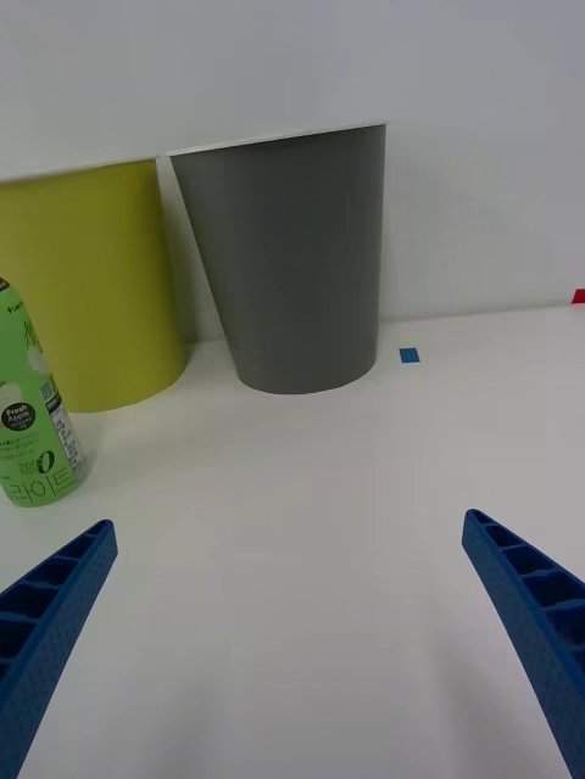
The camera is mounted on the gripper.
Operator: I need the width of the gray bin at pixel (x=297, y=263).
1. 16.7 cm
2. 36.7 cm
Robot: 1
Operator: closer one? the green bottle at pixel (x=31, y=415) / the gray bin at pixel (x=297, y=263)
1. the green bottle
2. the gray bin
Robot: 1
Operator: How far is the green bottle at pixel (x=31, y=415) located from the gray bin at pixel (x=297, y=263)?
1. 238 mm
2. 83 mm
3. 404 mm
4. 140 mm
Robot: 1
